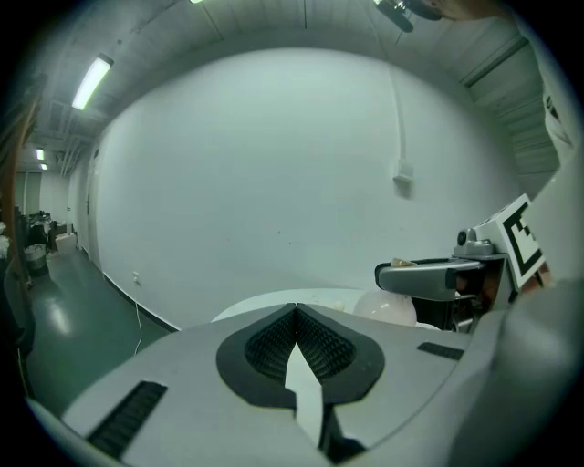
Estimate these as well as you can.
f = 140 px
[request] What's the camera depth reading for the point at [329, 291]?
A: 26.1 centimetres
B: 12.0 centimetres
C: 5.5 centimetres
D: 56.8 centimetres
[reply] D
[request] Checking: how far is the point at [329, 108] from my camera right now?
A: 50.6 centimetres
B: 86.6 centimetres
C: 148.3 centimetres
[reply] A
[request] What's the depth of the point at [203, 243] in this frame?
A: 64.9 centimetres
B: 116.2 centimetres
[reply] A
